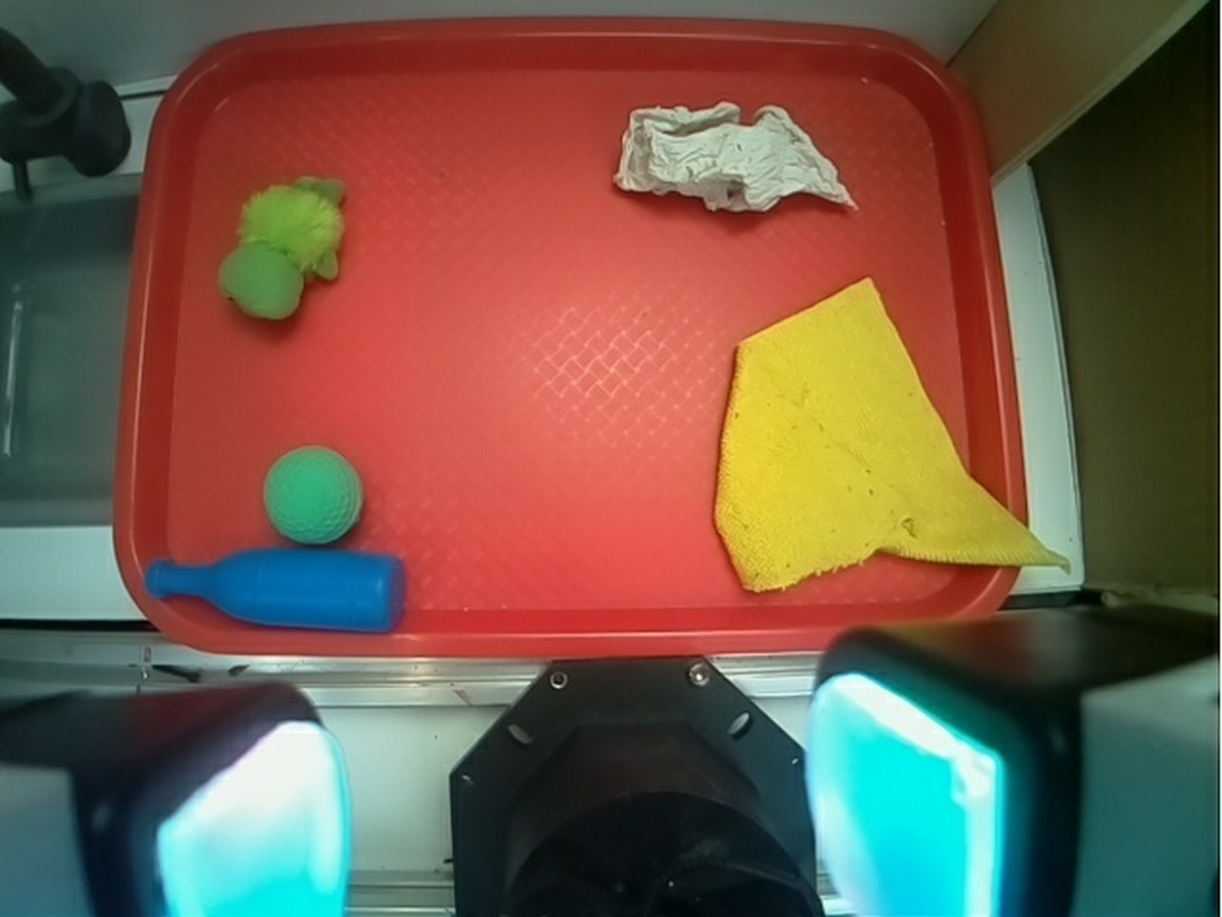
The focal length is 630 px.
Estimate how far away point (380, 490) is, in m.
0.282
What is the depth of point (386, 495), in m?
0.282
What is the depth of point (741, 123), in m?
0.306
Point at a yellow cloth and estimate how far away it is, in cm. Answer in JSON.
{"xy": [841, 461], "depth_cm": 28.0}
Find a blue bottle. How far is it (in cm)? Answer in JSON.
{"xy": [287, 591], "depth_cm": 25.0}
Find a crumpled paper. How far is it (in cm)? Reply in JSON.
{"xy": [726, 155], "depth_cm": 27.2}
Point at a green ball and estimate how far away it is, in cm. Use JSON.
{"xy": [310, 495], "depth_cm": 24.9}
